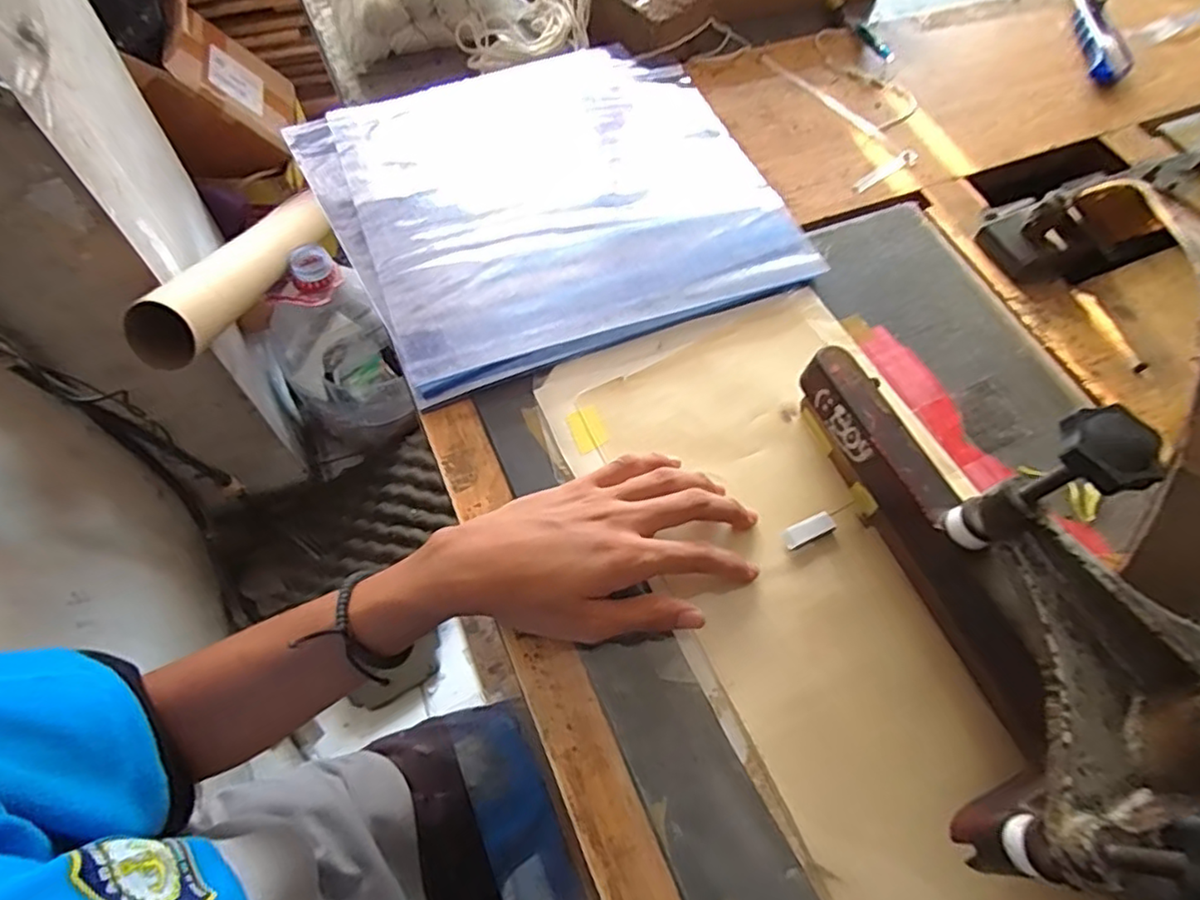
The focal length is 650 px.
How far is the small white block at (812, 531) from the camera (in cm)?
38.1
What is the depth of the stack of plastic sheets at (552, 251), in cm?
49.8
